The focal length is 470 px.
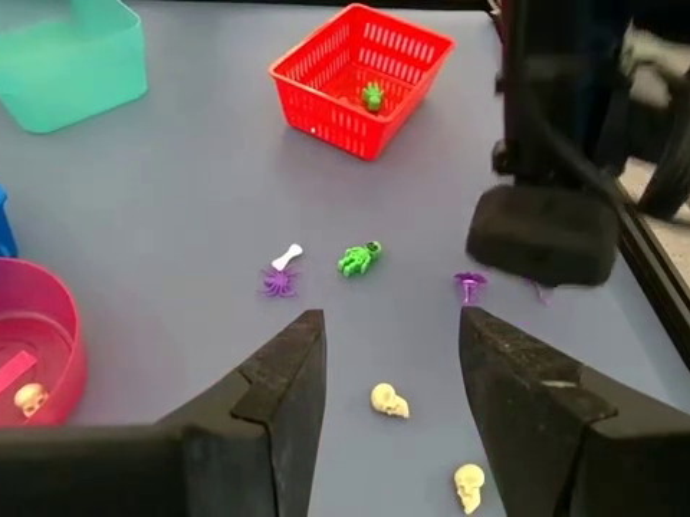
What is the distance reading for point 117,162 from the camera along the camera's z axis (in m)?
0.39

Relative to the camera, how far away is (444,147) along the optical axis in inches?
17.24

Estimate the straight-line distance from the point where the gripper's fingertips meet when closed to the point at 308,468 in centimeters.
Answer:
3.5

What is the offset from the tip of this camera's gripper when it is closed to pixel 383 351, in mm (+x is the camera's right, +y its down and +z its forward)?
(15, 42, 200)

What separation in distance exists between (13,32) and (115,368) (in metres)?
0.40

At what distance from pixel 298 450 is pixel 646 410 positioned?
0.05 meters

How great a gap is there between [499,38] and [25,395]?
592 mm

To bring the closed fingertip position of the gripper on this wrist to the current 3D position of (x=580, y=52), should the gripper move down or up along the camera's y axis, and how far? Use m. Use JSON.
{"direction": "up", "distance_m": 0.113}

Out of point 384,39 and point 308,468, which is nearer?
point 308,468

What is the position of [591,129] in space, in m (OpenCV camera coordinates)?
(0.125, -0.065, 0.237)

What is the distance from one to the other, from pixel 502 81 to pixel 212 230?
224 millimetres

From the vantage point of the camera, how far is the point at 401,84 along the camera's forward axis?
1.588ft

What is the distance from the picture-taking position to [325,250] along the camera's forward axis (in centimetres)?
35.3

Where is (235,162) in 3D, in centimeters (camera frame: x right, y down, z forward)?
(-9.3, -8.1, 39.9)

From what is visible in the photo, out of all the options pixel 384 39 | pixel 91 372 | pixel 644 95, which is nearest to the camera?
pixel 644 95

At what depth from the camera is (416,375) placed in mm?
301

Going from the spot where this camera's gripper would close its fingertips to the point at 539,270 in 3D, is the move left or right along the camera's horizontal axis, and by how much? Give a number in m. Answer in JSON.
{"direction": "right", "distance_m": 0.081}

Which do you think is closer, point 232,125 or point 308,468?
point 308,468

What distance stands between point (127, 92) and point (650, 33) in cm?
40.1

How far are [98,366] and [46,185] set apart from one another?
0.553ft

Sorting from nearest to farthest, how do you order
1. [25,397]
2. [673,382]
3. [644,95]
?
[644,95]
[25,397]
[673,382]

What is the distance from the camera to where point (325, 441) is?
27.1 centimetres

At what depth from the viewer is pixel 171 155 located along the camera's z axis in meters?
0.40

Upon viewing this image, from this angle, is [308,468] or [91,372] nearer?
[308,468]

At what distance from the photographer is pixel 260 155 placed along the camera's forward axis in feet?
1.33

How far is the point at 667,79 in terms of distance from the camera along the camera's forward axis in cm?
21.9

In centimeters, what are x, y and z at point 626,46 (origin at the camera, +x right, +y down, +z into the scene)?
(12.8, -9.6, 21.3)
